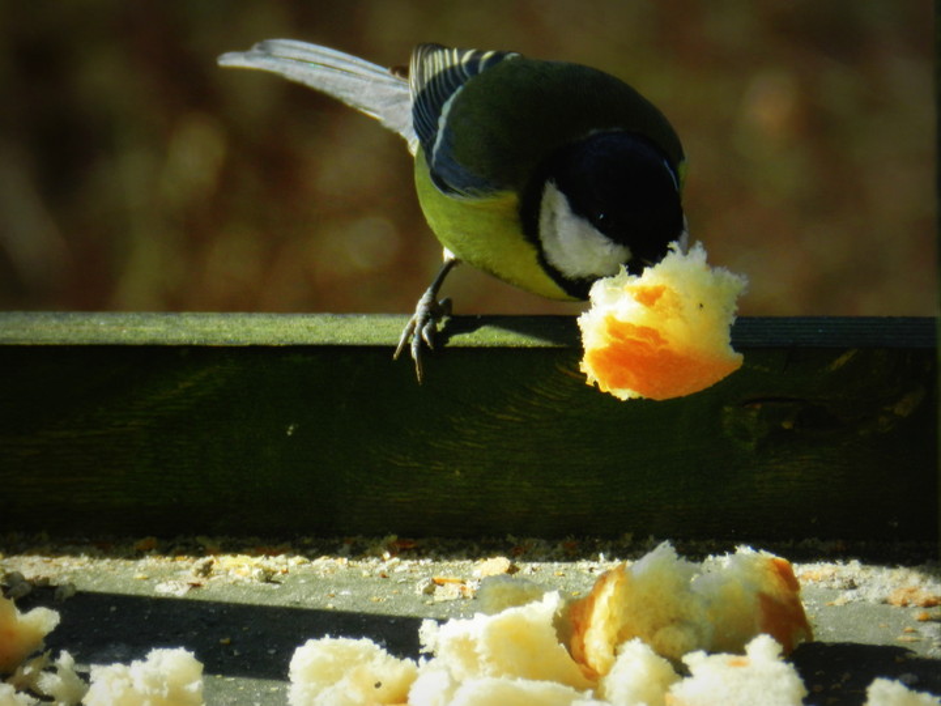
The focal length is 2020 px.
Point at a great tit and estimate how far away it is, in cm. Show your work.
Pixel: (512, 161)
Edge pixels: (222, 55), (685, 239)
Size in the image = √((685 - 222)² + (239 - 55)²) = 498 px
True size ≈ 11.5 cm
Distance = focal length × true size / size in the image = 2020 × 11.5 / 498 = 46.6 cm
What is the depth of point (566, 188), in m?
0.442
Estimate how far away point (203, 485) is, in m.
0.404
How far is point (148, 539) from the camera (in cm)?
40.5
